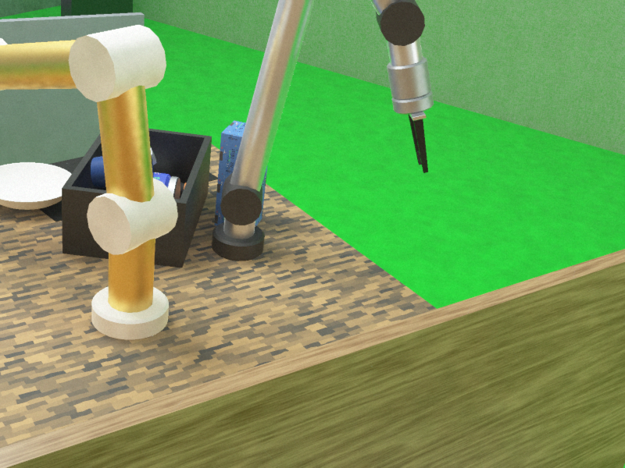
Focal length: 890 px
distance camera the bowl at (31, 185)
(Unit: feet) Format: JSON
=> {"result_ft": 5.5}
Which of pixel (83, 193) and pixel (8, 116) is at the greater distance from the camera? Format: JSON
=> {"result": "pixel (8, 116)"}
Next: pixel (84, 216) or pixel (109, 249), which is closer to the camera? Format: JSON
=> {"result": "pixel (109, 249)"}
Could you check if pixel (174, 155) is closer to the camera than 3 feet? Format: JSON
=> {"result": false}
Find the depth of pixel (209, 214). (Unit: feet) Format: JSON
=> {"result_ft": 5.5}
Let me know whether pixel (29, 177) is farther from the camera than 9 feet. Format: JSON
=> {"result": false}
